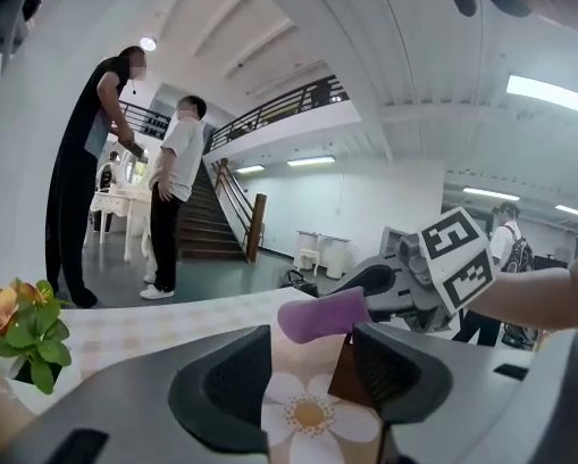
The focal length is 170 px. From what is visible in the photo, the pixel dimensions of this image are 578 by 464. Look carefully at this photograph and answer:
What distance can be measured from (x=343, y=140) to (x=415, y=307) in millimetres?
3446

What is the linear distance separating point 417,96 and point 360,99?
72.1cm

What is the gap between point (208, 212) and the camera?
3424 mm

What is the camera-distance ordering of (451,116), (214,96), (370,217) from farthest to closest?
(214,96) → (370,217) → (451,116)

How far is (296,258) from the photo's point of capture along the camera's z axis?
3.294 m

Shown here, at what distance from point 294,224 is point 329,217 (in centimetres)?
95.3

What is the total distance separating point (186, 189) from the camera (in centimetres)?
125.6

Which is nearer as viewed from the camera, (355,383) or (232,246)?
(355,383)

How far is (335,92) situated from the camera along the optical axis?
8.793ft

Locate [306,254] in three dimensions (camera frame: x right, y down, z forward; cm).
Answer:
(30.4, 40.3, 307.3)

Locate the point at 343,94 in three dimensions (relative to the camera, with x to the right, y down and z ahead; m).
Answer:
(0.890, -2.459, 2.509)

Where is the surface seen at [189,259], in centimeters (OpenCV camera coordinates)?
(-147.1, 39.1, 236.3)

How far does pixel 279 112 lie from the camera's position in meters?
3.599

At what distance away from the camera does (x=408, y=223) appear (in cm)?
255.3

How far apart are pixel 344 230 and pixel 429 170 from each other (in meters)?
1.978

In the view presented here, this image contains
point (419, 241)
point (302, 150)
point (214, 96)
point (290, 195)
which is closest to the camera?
point (419, 241)

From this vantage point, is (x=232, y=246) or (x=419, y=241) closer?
(x=419, y=241)

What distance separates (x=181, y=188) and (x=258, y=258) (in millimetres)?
2454

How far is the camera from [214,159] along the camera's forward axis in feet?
16.197

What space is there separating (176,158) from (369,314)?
1.404 m

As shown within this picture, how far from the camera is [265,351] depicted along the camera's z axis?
83 millimetres

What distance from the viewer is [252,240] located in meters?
3.074

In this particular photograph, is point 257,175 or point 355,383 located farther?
point 257,175
